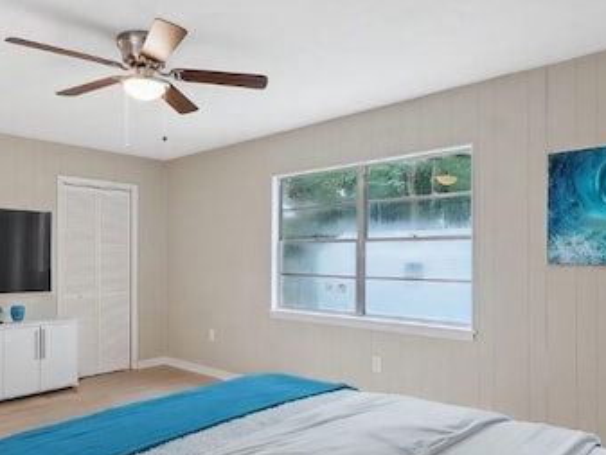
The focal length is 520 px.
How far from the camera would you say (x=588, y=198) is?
3.17 metres

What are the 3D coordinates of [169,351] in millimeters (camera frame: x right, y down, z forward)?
(-1608, 1504, 6128)

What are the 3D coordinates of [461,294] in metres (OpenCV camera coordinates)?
(1.16, 0.50, 3.84)

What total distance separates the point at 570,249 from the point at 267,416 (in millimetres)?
2196

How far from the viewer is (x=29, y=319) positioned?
5.01m

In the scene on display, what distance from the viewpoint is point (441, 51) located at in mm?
3127

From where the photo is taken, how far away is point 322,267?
15.7ft

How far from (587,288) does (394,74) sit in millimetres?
1792

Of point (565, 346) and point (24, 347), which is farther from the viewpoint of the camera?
point (24, 347)

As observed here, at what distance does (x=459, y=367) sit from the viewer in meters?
3.68

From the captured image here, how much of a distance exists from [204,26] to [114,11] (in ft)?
1.47

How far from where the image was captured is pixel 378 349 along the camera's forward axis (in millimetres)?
4177

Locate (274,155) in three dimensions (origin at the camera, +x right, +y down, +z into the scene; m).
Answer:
(-0.29, -0.69, 5.09)

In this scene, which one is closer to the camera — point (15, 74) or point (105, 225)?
point (15, 74)

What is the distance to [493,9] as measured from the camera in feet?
8.64

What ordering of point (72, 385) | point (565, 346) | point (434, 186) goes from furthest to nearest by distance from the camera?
point (72, 385) → point (434, 186) → point (565, 346)

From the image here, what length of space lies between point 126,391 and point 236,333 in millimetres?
1208

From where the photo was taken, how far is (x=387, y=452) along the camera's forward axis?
62.9 inches

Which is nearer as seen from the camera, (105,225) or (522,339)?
(522,339)

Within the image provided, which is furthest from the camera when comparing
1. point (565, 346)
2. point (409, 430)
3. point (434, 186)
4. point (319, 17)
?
point (434, 186)

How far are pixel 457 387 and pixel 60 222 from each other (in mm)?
4157

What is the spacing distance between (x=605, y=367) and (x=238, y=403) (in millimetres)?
2211

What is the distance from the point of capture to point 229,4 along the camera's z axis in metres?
2.54
